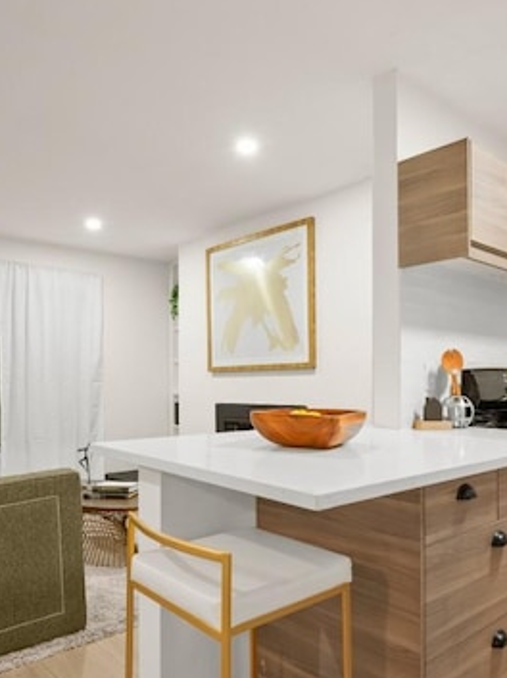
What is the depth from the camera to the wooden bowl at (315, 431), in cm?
161.4
